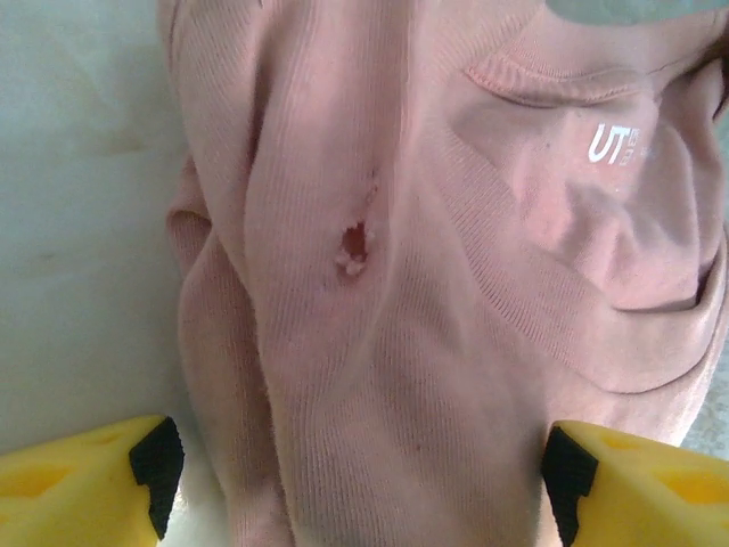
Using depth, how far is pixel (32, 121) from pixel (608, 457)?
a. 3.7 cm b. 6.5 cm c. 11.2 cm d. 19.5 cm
c. 11.2 cm
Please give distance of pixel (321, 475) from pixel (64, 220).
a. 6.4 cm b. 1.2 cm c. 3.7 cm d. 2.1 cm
a. 6.4 cm
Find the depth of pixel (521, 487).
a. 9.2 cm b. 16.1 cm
a. 9.2 cm
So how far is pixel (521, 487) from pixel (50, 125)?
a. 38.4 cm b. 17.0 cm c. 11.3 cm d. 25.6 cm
c. 11.3 cm
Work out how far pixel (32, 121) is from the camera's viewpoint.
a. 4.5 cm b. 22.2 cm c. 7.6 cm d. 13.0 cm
c. 7.6 cm
